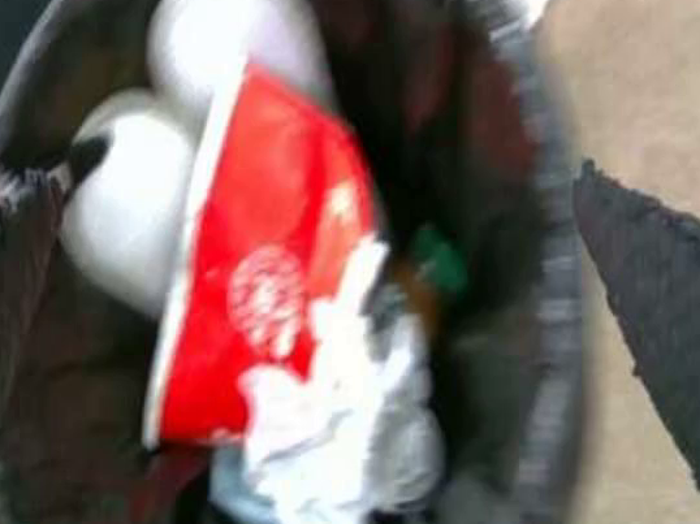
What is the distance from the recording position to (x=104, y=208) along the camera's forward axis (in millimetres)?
336

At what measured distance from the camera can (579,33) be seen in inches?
28.75

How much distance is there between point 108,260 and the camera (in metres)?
0.345

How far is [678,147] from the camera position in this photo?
66.1cm

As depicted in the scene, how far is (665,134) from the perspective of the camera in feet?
2.191

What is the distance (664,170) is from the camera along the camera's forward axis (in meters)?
0.653

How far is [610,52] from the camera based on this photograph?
714 mm

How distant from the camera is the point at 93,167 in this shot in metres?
0.330
